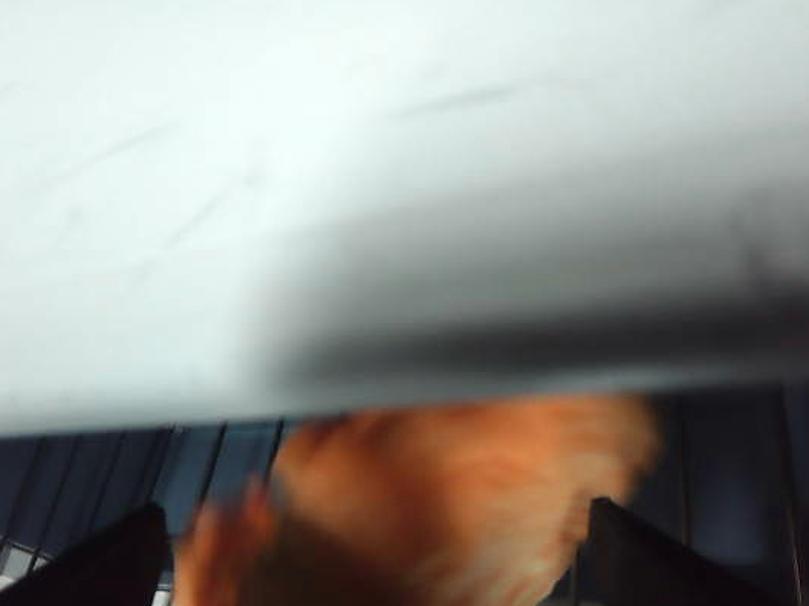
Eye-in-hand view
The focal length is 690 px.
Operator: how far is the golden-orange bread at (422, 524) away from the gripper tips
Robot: Close to 0.7 cm.
